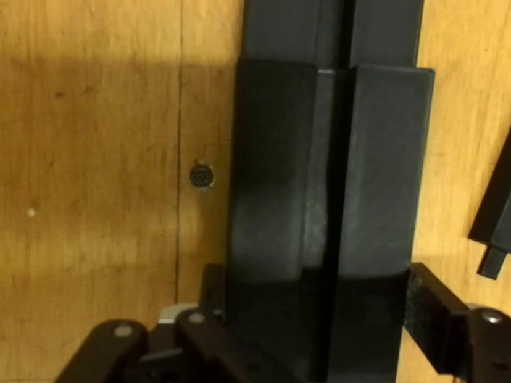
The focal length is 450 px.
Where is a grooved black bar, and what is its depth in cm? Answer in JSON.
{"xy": [386, 28], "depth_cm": 15.5}
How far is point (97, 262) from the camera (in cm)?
17.4
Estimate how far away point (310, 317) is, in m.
0.161
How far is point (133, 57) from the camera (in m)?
0.167
